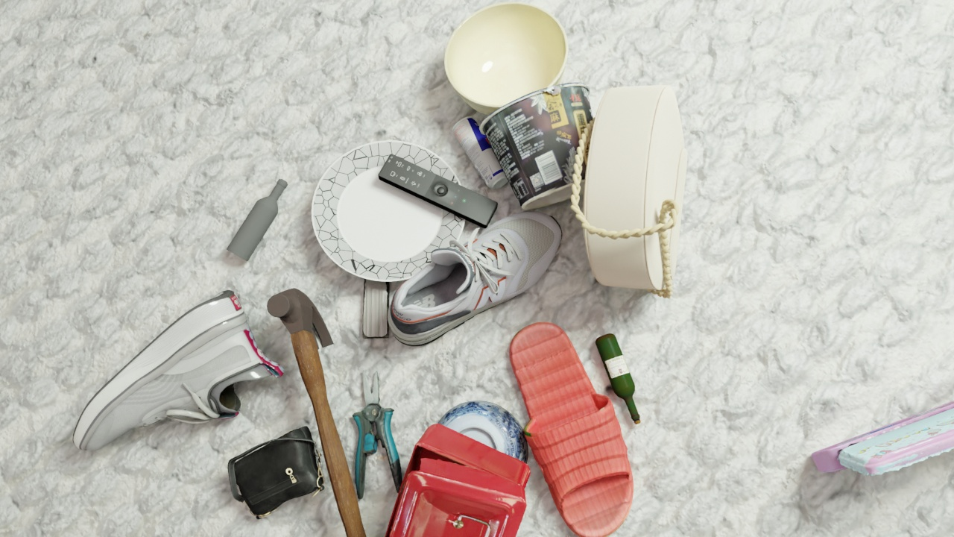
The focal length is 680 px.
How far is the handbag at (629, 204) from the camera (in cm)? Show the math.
Endpoints: (639, 86), (617, 287)
Real size ≈ 21.7 cm
Size in the image = √((639 − 617)² + (287 − 86)²) = 202 px
Distance = focal length × real size ÷ size in the image = 680 × 21.7 ÷ 202 = 73.0 cm
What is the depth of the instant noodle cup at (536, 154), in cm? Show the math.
Endpoints: (536, 91), (536, 208)
Real size ≈ 13.7 cm
Size in the image = 208 − 91 = 117 px
Distance = focal length × real size ÷ size in the image = 680 × 13.7 ÷ 117 = 79.6 cm
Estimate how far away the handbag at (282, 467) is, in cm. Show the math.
Endpoints: (232, 494), (318, 453)
Real size ≈ 10.8 cm
Size in the image = √((318 − 232)² + (494 − 453)²) = 95 px
Distance = focal length × real size ÷ size in the image = 680 × 10.8 ÷ 95 = 77.3 cm
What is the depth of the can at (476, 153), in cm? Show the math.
Endpoints: (459, 119), (501, 187)
Real size ≈ 10.0 cm
Size in the image = √((501 − 459)² + (187 − 119)²) = 80 px
Distance = focal length × real size ÷ size in the image = 680 × 10.0 ÷ 80 = 85.0 cm
